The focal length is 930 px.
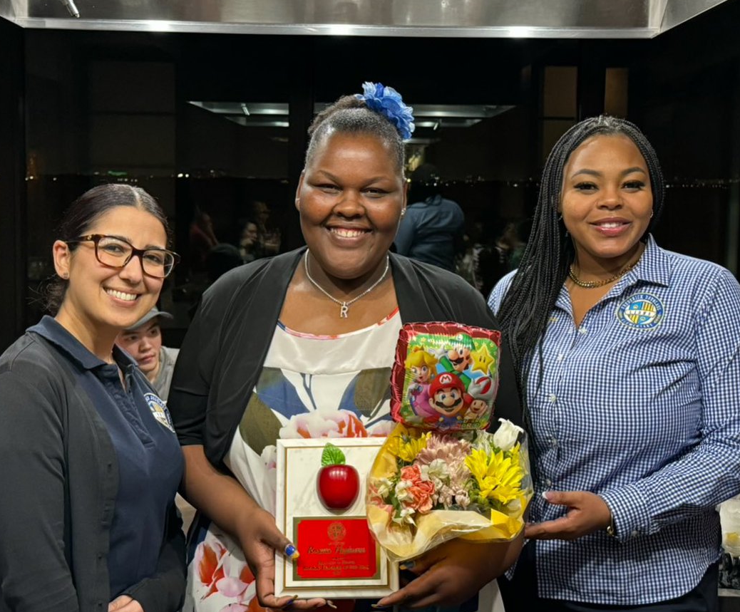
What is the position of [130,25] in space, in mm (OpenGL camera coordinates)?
(-494, 578, -1917)

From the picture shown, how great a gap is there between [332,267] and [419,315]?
0.20 m

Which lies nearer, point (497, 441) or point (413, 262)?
point (497, 441)

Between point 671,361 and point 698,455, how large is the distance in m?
0.20

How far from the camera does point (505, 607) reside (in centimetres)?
214

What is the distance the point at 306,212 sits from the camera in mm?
1864

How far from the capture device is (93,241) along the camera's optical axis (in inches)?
65.7

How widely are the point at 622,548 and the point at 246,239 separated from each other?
3.85m

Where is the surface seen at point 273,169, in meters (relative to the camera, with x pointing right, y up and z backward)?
(-0.56, 0.80, -5.46)

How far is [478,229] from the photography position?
5563 mm

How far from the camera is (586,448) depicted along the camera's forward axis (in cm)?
195

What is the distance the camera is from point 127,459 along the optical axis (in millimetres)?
1603

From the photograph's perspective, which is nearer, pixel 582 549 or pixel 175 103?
pixel 582 549

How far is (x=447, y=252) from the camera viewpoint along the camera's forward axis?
5291mm

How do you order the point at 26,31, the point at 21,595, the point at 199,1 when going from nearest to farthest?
the point at 21,595 < the point at 199,1 < the point at 26,31

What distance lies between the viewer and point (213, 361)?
1902 millimetres

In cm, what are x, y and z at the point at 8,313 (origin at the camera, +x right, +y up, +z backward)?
(-215, -5, -551)

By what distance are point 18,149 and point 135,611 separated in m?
4.42

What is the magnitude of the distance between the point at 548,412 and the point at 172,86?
4086mm

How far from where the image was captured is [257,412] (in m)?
1.84

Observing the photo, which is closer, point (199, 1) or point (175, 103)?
point (199, 1)

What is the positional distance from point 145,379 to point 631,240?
3.52 ft

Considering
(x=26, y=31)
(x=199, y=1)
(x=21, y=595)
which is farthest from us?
(x=26, y=31)
